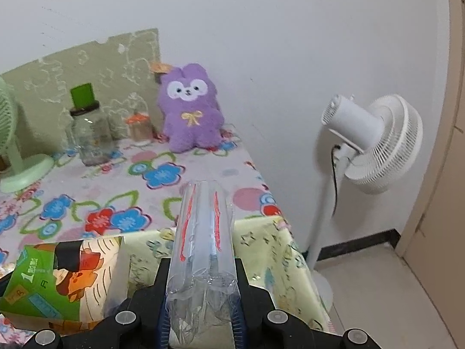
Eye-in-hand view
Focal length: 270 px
width of the purple plush rabbit seen at (x=193, y=119) = 12.6 cm
the white fan seen at (x=381, y=135) camera depth = 53.8 cm
more remote of the cartoon-printed box seen at (x=64, y=286) and the purple plush rabbit seen at (x=193, y=119) = the purple plush rabbit
